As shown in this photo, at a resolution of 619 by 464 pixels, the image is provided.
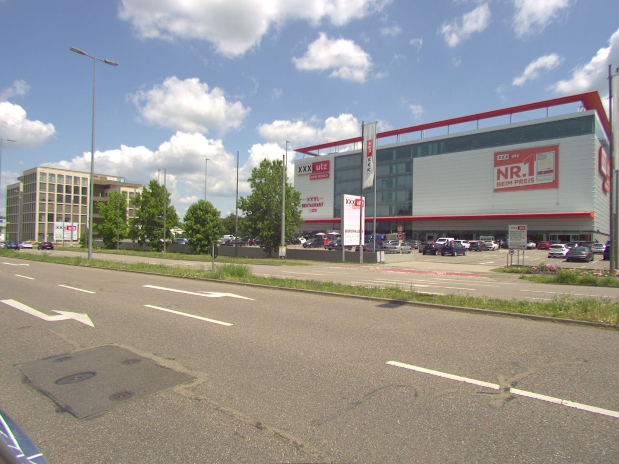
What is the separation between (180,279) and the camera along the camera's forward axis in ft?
46.2

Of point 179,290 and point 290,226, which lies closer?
point 179,290

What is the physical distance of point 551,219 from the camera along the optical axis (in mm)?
73329

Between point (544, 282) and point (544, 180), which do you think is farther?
point (544, 180)

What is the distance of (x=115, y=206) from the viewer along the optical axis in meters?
68.7

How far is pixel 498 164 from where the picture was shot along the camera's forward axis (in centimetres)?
7966

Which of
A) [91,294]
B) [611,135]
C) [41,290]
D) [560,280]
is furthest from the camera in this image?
[611,135]

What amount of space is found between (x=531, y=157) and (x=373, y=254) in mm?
55443

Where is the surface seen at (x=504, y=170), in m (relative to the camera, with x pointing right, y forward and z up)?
(39.82, 78.88, 12.16)

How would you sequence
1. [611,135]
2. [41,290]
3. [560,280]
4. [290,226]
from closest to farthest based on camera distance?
[41,290], [560,280], [611,135], [290,226]

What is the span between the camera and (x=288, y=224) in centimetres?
3799

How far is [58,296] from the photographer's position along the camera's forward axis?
10129mm

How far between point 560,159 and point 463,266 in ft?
190

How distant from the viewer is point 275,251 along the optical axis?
1595 inches

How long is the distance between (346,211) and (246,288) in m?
22.2

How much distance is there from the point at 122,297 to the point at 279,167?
1211 inches

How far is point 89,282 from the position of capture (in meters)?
13.9

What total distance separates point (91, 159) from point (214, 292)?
16971 mm

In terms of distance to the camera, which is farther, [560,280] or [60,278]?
[560,280]

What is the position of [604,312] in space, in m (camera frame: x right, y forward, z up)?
(4.75, 6.21, -1.26)

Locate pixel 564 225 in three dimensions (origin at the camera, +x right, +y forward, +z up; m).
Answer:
(47.41, 71.86, 1.17)

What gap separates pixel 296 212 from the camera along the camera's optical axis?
1555 inches

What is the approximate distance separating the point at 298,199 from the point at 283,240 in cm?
536
